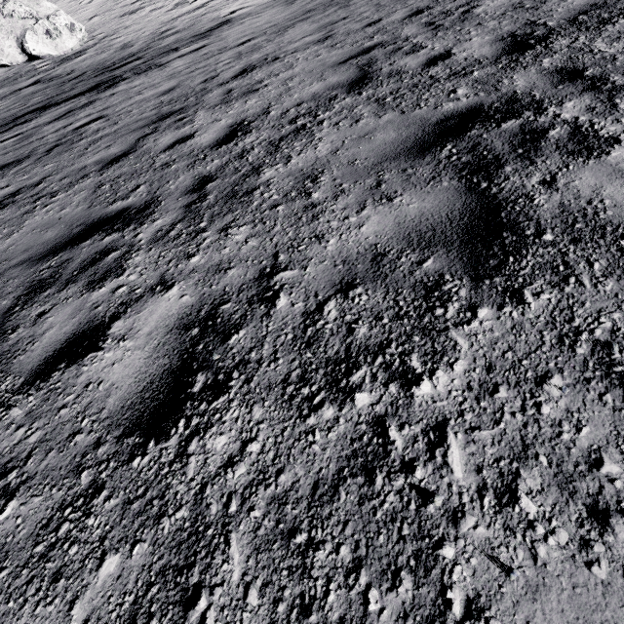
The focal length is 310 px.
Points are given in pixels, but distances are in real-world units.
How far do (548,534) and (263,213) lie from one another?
2792 mm

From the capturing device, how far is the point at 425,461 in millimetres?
1283

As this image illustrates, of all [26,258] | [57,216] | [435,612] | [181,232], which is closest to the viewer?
[435,612]

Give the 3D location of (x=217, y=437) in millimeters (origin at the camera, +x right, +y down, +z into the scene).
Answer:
(-471, 627, 1562)

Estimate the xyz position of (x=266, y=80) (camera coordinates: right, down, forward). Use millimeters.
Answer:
(-913, -4665, 6285)

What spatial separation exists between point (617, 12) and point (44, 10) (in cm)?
2686

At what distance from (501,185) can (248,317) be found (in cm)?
210

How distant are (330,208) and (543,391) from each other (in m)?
2.02

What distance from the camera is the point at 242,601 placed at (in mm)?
1129

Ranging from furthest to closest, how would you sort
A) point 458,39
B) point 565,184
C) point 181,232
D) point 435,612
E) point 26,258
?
point 458,39 → point 26,258 → point 181,232 → point 565,184 → point 435,612

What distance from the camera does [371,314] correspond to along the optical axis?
1.84 metres

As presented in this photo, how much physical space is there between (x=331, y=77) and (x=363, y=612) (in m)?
6.58

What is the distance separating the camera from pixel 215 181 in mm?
3639

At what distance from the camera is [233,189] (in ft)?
11.1

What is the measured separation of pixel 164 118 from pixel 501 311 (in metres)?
7.24

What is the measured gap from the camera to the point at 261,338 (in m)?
1.92

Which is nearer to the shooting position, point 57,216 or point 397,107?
point 397,107

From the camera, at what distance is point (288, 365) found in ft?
5.73

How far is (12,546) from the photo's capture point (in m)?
1.44

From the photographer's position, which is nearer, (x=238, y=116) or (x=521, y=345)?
(x=521, y=345)

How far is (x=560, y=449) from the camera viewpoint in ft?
3.94

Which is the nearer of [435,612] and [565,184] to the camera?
[435,612]

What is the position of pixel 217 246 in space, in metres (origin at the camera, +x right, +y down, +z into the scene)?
(-0.82, -0.57, 2.71)
